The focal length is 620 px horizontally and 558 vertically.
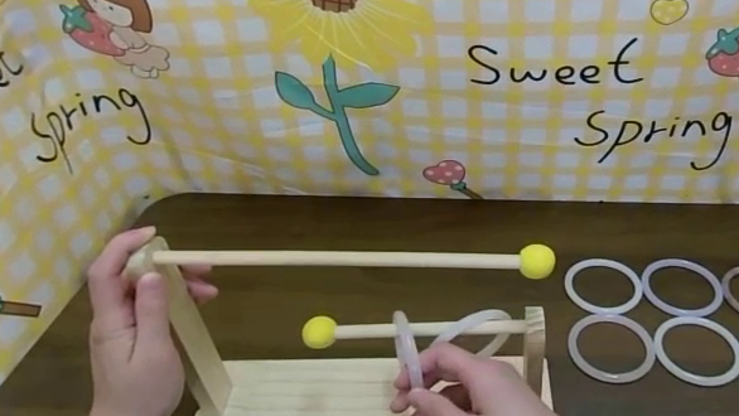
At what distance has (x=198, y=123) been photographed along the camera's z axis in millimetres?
700

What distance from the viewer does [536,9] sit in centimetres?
48.9

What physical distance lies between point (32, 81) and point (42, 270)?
7.98 inches

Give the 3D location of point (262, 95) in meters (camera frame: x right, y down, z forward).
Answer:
(-0.108, -0.129, 0.643)

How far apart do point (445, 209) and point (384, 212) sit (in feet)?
0.24

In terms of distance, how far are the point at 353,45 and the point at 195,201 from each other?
1.187ft

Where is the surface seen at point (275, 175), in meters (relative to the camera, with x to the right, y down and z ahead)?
(-0.106, -0.044, 0.738)

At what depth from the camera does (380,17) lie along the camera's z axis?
0.53 metres

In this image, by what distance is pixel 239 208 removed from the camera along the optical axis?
78.8 cm

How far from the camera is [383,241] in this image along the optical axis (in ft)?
2.15

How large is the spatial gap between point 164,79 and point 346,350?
0.35m

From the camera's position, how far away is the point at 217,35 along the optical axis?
59.6 cm

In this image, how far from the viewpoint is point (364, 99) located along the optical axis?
0.62m

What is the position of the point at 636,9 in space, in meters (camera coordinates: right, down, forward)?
(0.223, -0.184, 0.473)

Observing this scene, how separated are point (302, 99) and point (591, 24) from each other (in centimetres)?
30.4

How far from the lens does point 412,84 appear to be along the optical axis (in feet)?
1.91

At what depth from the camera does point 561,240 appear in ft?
2.10
